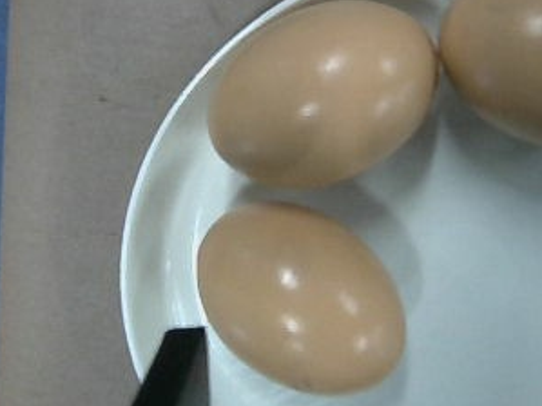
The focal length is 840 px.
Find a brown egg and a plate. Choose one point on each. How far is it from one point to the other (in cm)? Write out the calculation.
Brown egg: at (327, 91), depth ~ 19.0 cm
Plate: at (524, 252), depth ~ 23.3 cm
Offset in the image plane ~ 7.1 cm
Depth offset = 23.3 - 19.0 = 4.3 cm
Distance = sqrt(offset in the image plane**2 + depth offset**2) = sqrt(7.1**2 + 4.3**2) = 8.3 cm
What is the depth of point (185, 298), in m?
0.235
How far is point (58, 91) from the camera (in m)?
0.230
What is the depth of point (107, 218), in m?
0.239
